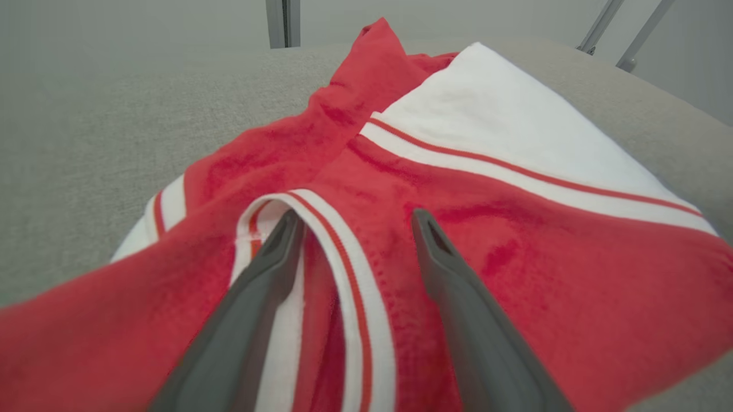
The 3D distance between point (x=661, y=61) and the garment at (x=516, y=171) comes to 47.3 in.
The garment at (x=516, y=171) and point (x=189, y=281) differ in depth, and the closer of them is point (x=189, y=281).
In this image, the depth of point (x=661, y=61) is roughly 32.8 in.
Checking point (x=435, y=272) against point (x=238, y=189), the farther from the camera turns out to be point (x=238, y=189).
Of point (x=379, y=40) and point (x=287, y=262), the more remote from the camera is point (x=379, y=40).
